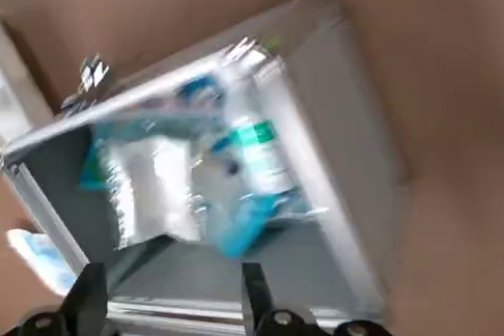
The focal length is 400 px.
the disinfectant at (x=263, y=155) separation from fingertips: 12.6 cm.
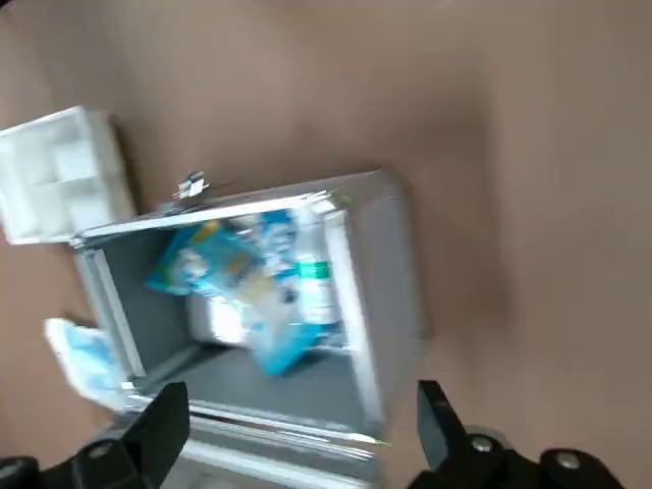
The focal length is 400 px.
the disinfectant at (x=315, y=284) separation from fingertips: 15.0 cm.
